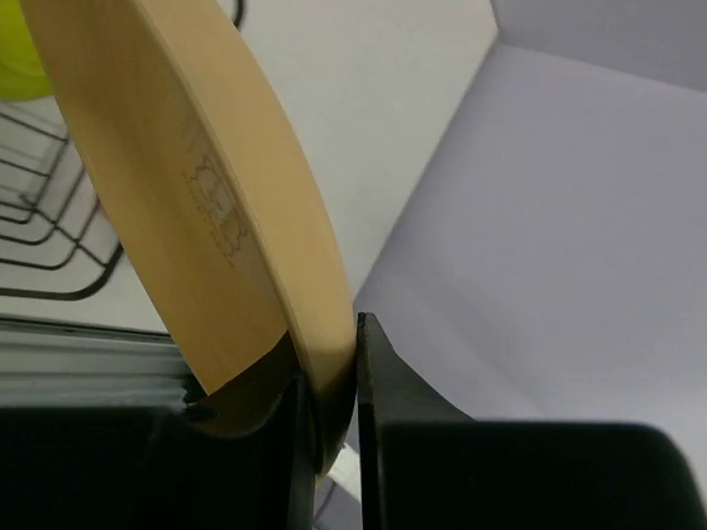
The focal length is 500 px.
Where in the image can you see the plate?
[199, 194]

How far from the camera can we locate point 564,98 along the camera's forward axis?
90.4 centimetres

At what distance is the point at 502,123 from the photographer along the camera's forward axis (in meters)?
0.946

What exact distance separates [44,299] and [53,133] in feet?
0.503

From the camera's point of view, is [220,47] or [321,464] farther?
[321,464]

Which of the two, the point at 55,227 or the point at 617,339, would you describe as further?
the point at 617,339

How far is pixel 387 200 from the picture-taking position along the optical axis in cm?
88.1

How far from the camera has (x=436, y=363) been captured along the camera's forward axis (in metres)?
0.913

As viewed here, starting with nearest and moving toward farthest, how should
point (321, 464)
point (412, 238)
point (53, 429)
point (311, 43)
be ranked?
point (53, 429) < point (321, 464) < point (311, 43) < point (412, 238)

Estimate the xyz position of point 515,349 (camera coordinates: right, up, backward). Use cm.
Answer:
(28.2, -14.7, -85.8)

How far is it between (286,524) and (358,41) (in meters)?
0.648

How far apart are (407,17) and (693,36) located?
0.416 m

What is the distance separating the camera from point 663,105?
82.8cm

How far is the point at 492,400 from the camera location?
2.817ft

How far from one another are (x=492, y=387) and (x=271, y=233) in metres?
0.842

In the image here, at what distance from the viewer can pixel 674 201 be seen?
0.795 m

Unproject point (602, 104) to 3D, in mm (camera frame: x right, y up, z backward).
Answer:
(448, 289, -872)

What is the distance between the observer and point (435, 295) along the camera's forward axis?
938 mm
